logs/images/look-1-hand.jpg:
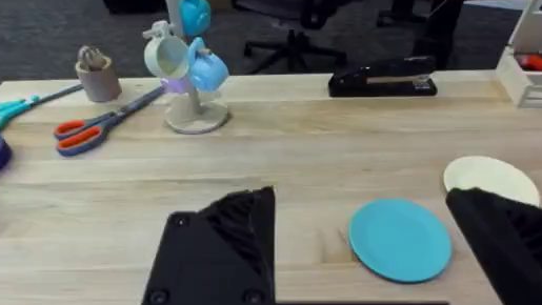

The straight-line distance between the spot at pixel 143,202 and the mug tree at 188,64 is 19.8 centimeters.
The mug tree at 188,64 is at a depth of 53.8 centimeters.
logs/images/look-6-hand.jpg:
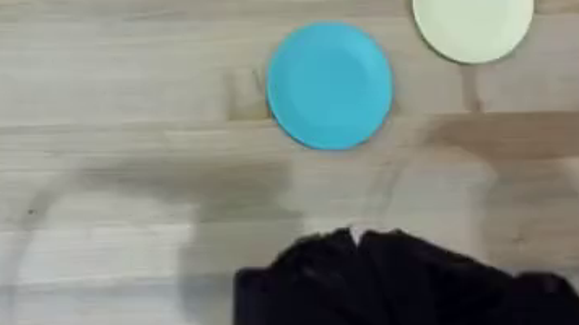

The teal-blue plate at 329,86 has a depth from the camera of 55.0 centimeters.
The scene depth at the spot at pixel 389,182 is 55.9 centimeters.
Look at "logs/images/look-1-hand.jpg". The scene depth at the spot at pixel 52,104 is 67.1 centimeters.
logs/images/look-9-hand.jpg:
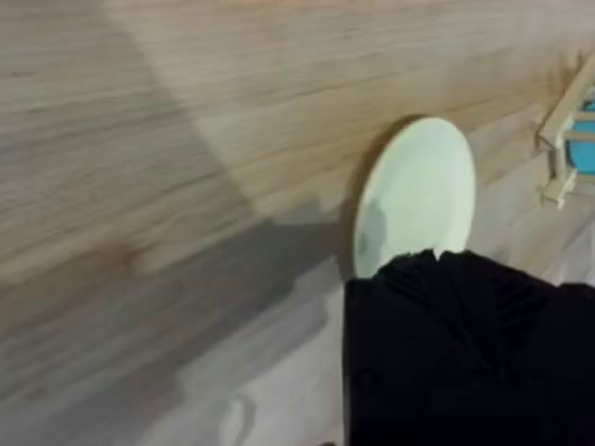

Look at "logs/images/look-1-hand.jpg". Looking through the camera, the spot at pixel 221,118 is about 61.6 centimeters away.
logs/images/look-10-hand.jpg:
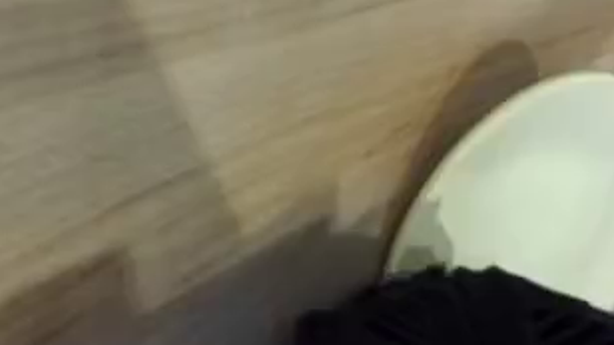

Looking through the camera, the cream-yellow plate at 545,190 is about 21.5 centimeters away.
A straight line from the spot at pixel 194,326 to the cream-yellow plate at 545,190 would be 12.4 centimeters long.
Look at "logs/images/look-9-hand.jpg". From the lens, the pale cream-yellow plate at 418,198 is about 24.7 centimeters away.
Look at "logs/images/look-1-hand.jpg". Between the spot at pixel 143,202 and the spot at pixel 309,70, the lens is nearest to the spot at pixel 143,202.
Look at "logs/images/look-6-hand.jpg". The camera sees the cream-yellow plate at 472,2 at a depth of 58.2 centimeters.
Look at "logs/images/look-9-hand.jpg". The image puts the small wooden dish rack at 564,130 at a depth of 34.8 centimeters.
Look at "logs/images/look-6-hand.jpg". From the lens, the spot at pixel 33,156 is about 49.9 centimeters away.
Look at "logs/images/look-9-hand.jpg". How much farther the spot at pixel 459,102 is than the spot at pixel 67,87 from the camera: 13.6 centimeters.
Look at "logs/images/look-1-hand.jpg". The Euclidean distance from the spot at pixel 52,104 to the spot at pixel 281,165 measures 42.6 centimeters.
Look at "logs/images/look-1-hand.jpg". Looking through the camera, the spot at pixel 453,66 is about 237.6 centimeters away.
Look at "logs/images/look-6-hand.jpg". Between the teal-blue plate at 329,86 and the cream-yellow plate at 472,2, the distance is 15.7 centimeters.
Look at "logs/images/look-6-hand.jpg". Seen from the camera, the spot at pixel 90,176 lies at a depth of 50.8 centimeters.
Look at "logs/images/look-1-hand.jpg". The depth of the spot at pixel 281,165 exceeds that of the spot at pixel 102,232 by 7.9 centimeters.
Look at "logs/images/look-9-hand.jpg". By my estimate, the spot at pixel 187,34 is 14.6 centimeters from the camera.
